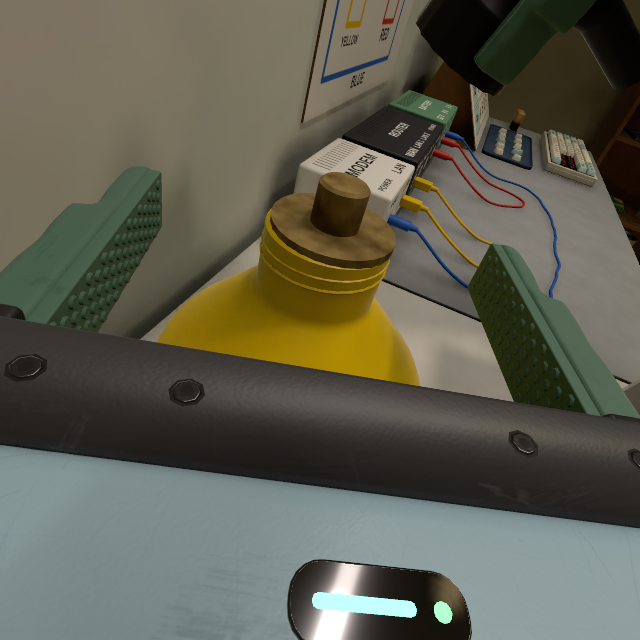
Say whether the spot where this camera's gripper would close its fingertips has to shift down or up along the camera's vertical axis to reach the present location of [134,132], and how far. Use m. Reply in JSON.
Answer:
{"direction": "up", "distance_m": 0.085}

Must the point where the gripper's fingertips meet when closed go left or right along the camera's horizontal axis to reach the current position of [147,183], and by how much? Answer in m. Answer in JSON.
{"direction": "left", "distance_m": 0.053}

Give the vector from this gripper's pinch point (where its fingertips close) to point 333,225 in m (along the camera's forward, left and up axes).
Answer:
(-0.019, -0.001, -0.001)

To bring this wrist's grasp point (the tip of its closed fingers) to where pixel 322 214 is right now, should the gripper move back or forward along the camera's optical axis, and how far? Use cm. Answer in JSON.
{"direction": "back", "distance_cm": 1.9}

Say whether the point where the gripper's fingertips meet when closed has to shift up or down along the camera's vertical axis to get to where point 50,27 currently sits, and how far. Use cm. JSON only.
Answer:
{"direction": "up", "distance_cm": 9.9}

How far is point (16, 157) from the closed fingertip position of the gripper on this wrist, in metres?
0.160

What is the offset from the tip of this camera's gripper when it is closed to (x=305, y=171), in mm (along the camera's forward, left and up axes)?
(327, 19, 133)

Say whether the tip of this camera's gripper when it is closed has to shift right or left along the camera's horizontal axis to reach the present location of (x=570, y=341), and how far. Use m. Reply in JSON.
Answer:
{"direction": "right", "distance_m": 0.062}

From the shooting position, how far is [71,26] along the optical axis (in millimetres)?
201

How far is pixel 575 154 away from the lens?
1.049 metres

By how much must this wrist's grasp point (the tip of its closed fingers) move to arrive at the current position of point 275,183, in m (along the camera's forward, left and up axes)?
(0.364, 0.055, 0.131)

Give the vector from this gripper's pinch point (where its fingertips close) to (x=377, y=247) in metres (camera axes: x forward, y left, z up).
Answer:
(-0.016, -0.015, -0.007)

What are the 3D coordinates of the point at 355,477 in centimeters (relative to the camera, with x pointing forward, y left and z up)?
(5.6, -0.5, -2.0)

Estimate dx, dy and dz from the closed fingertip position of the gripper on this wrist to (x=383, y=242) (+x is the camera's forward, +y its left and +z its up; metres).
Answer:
(-0.013, -0.017, -0.005)

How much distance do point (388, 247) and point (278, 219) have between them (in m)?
0.035

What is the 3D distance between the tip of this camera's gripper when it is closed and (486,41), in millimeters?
133

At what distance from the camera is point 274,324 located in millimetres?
140

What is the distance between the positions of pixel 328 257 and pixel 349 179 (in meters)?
0.027

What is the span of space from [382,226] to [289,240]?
36mm

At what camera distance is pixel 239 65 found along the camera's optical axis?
34.2cm
